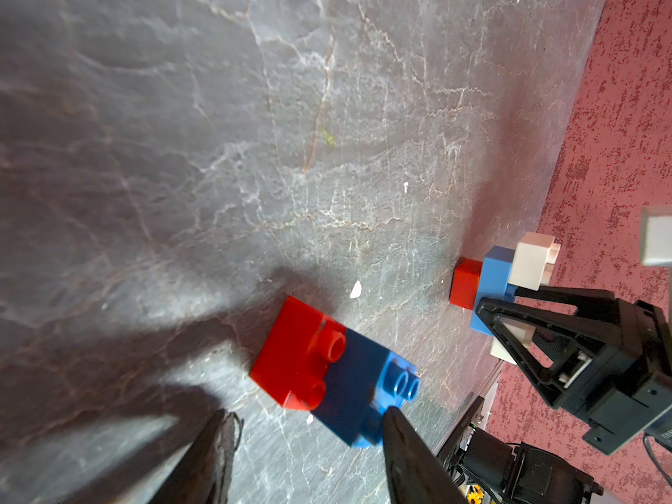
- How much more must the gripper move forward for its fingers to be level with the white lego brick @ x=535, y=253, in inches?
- Estimated 4.9 inches.
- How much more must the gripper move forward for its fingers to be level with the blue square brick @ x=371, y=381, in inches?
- Estimated 0.3 inches.
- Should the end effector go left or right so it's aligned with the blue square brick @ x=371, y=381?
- Right, no doubt.
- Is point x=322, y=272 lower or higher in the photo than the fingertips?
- Point x=322, y=272 is higher in the photo.
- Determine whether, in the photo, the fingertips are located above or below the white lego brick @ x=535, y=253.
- In the photo, the fingertips are below the white lego brick @ x=535, y=253.
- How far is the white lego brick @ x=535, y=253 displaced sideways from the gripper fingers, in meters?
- 0.164 meters right or so.
